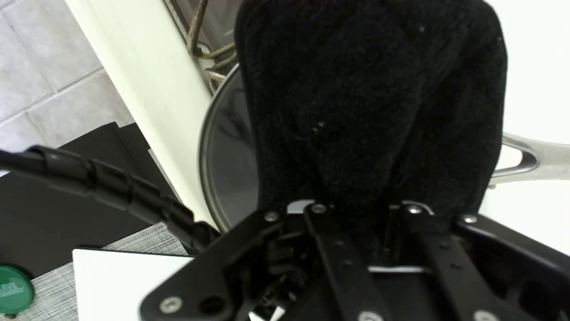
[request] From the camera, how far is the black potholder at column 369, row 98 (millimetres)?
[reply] Looks like 125 millimetres.
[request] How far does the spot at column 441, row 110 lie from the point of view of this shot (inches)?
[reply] Around 5.5 inches.
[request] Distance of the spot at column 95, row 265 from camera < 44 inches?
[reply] Yes
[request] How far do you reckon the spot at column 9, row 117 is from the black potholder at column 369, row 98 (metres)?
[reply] Just about 1.497 metres.
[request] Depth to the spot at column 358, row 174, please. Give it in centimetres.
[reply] Maybe 13.7 centimetres.
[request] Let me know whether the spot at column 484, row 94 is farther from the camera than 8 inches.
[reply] No
